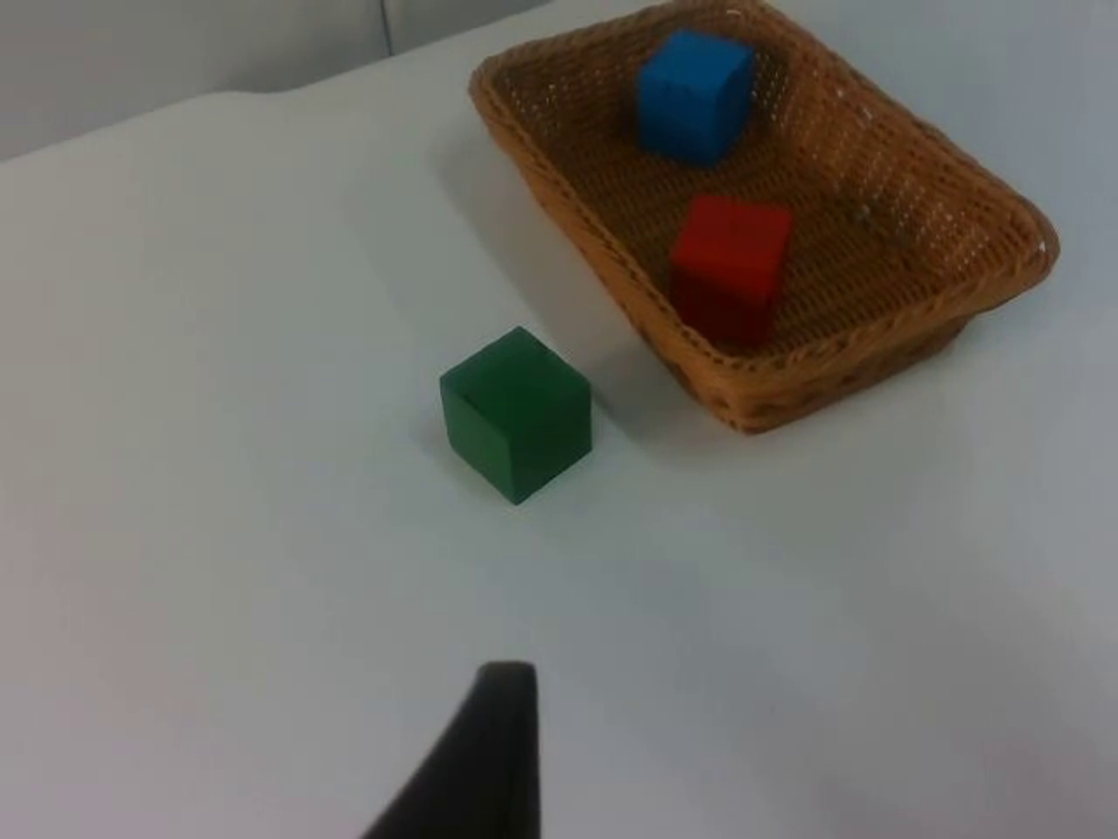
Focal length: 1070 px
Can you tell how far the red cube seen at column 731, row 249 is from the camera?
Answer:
The depth is 509 millimetres.
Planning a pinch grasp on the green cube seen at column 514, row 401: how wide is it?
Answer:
Just about 69 millimetres.
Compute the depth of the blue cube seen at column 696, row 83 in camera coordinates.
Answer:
The depth is 601 millimetres.
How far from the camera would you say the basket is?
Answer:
Around 571 millimetres.
